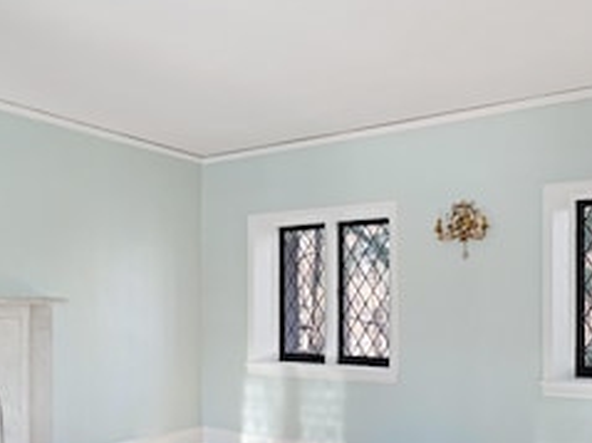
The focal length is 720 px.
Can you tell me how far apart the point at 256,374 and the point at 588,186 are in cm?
289

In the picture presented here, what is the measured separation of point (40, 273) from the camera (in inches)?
197

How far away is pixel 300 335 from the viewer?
6294 millimetres

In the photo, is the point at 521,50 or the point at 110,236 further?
the point at 110,236

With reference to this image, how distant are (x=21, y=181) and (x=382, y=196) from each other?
2699 millimetres

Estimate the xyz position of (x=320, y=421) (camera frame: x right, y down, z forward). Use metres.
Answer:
(0.18, 1.64, 5.78)

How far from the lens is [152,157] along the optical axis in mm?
6164

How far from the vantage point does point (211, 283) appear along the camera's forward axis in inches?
257

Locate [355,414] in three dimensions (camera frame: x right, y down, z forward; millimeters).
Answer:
(444, 1532, 5640)

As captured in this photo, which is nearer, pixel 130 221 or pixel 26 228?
pixel 26 228

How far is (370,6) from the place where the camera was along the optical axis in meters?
3.63

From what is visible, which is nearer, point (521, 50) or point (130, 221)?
point (521, 50)

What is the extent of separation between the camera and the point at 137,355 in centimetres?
577

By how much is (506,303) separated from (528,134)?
1.13 meters

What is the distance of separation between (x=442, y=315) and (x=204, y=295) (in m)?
2.21

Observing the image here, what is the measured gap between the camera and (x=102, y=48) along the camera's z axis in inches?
156

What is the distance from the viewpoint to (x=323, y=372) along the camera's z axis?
5830 millimetres

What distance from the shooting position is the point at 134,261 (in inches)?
231

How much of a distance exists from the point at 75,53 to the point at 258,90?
1.27 meters

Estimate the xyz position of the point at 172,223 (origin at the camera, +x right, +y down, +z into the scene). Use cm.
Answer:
(-111, 4, 630)

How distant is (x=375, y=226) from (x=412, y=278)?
1.99 ft
